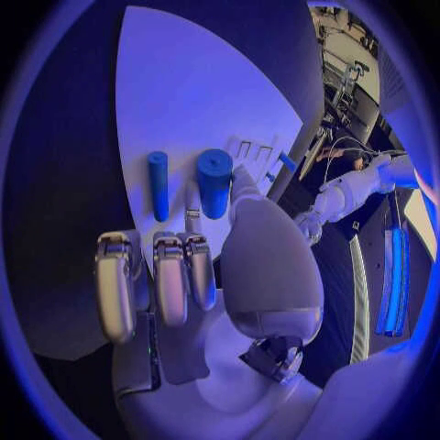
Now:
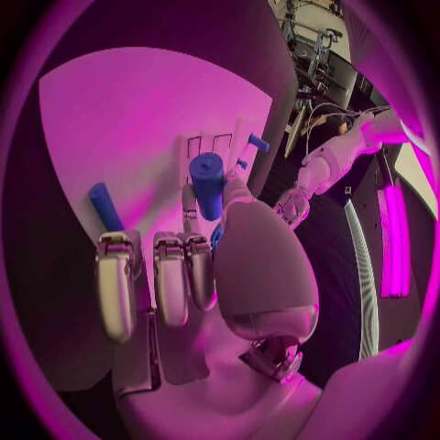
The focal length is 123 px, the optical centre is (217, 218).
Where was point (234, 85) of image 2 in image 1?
[279, 104]
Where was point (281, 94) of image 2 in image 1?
[310, 120]
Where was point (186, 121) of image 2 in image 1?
[240, 124]
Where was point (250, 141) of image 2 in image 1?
[280, 158]
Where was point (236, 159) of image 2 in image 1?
[266, 171]
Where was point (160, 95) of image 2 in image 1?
[228, 92]
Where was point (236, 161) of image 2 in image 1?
[266, 174]
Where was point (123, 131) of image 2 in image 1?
[191, 110]
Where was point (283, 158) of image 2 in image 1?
[298, 180]
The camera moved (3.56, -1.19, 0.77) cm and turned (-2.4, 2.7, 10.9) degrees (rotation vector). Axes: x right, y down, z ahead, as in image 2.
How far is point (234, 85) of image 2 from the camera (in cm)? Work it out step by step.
In image 1: (279, 104)
Lens distortion: too large to triangulate
Depth: about 13.3 cm
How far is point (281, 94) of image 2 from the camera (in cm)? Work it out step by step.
In image 1: (310, 120)
Lens distortion: too large to triangulate
Depth: about 28.3 cm
